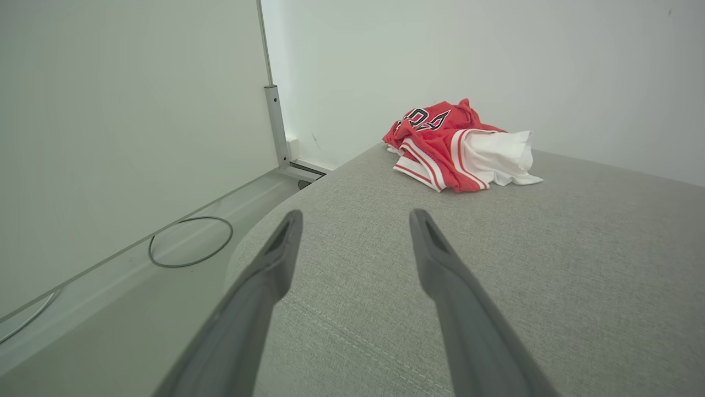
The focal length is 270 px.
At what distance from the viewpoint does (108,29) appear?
0.53 metres

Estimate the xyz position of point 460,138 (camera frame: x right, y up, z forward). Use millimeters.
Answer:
(145, 96, 352)

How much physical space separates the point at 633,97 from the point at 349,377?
722 millimetres

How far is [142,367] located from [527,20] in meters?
1.07

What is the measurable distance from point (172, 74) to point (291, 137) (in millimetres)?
468

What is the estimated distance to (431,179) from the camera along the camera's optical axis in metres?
0.34

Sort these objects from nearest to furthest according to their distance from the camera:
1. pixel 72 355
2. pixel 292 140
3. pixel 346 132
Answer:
pixel 72 355, pixel 346 132, pixel 292 140

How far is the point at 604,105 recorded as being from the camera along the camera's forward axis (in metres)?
0.52

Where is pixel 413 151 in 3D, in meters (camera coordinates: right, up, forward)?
(0.084, 0.080, 0.363)

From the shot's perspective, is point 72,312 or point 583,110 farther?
point 72,312

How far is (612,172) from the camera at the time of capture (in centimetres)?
37.8

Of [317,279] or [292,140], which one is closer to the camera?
[317,279]

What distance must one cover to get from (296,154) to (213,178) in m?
0.35

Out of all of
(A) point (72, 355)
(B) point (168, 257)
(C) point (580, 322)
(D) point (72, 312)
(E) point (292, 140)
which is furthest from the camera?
(E) point (292, 140)

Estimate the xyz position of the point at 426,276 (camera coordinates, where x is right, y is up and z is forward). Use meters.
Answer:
(0.024, -0.022, 0.087)

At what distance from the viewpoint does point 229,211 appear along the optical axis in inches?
38.10

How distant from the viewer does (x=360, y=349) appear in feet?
0.71

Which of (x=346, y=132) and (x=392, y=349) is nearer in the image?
(x=392, y=349)

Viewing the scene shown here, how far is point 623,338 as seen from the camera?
0.619 feet

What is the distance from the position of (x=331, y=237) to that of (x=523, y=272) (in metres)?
0.20

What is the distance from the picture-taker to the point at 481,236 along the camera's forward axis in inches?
11.01

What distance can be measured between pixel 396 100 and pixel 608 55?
0.47m

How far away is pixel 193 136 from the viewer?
0.74m
